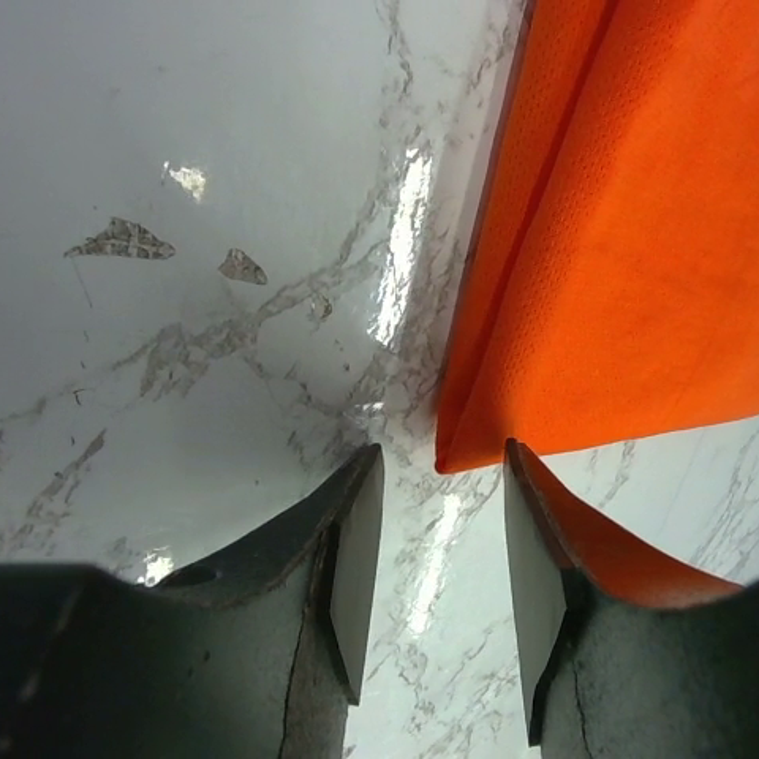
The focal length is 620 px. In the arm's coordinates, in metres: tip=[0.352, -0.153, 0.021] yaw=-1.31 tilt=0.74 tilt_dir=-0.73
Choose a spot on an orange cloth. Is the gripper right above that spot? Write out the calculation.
Orange cloth: pixel (717, 165)
Spot straight below the gripper: (410, 437)
Error right in the picture ≈ 0.085 m
Error up in the picture ≈ 0.060 m
Picture right, in the arm's axes = (cos(yaw), sin(yaw)) = (cos(-1.31), sin(-1.31)) = (0.258, -0.966)
Picture up, in the arm's axes = (-sin(yaw), cos(yaw)) = (0.966, 0.258)
Move = error right × picture right + error up × picture up = 0.085 × (0.258, -0.966) + 0.060 × (0.966, 0.258) = (0.080, -0.067) m
New position = tip + move = (0.352, -0.153) + (0.080, -0.067) = (0.432, -0.220) m
Length of the move = √(0.080² + (-0.067)²) = 0.104 m
Lined up (within 0.02 m)? 0.104 ≥ 0.02, so no
